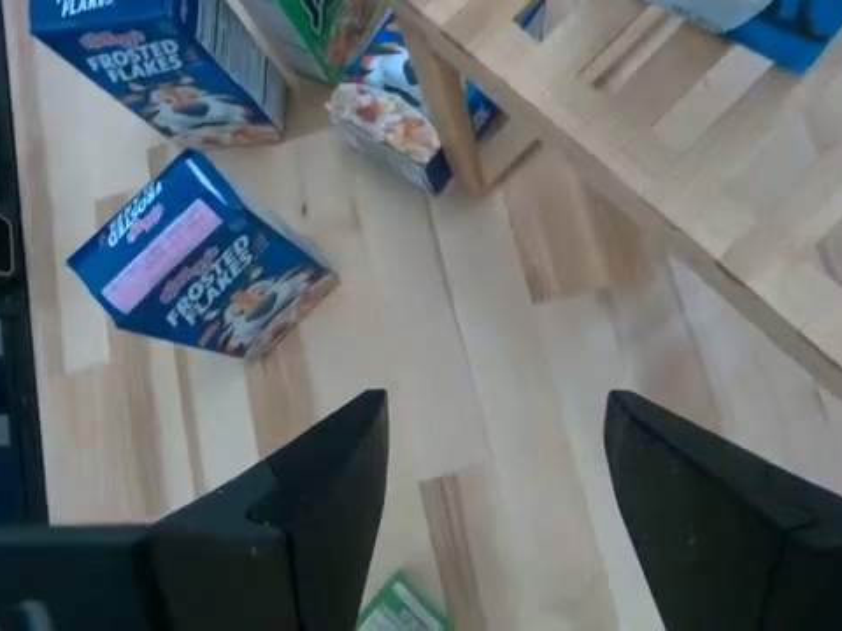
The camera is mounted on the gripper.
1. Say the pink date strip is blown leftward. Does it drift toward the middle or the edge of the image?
The edge
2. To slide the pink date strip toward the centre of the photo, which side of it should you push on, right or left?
Left
